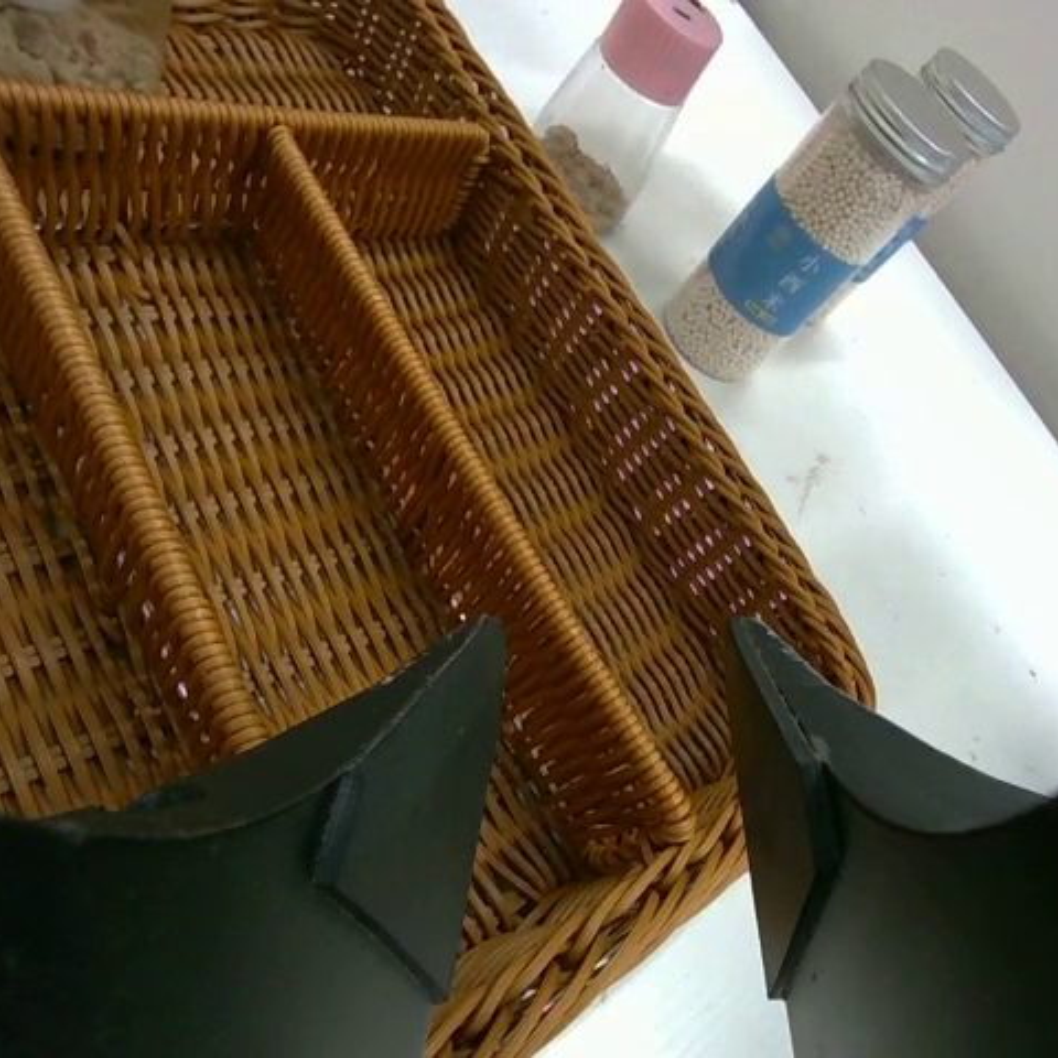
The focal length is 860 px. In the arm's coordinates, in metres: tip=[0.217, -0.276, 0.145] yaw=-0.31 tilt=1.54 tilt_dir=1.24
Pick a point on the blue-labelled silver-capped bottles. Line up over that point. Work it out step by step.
Blue-labelled silver-capped bottles: at (799, 232)
Where the gripper would land: (377, 836)
Error right in the picture ≈ 0.110 m
Error up in the picture ≈ 0.257 m
Picture right, in the arm's axes = (cos(yaw), sin(yaw)) = (cos(-0.31), sin(-0.31)) = (0.952, -0.305)
Picture up, in the arm's axes = (-sin(yaw), cos(yaw)) = (0.305, 0.952)
Move = error right · picture right + error up · picture up = 0.110 · (0.952, -0.305) + 0.257 · (0.305, 0.952) = (0.183, 0.211) m
Goal = tip + move = (0.217, -0.276) + (0.183, 0.211) = (0.400, -0.065) m
Length of the move = √(0.183² + 0.211²) = 0.279 m
Lined up before moving (within 0.02 m)? 0.279 ≥ 0.02, so no
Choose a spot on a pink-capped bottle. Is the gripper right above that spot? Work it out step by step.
Pink-capped bottle: at (622, 100)
Where the gripper would land: (377, 836)
Error right in the picture ≈ 0.029 m
Error up in the picture ≈ 0.316 m
Picture right, in the arm's axes = (cos(yaw), sin(yaw)) = (cos(-0.31), sin(-0.31)) = (0.952, -0.305)
Picture up, in the arm's axes = (-sin(yaw), cos(yaw)) = (0.305, 0.952)
Move = error right · picture right + error up · picture up = 0.029 · (0.952, -0.305) + 0.316 · (0.305, 0.952) = (0.124, 0.292) m
Goal = tip + move = (0.217, -0.276) + (0.124, 0.292) = (0.341, 0.016) m
Length of the move = √(0.124² + 0.292²) = 0.317 m
Lined up (within 0.02 m)? 0.317 ≥ 0.02, so no
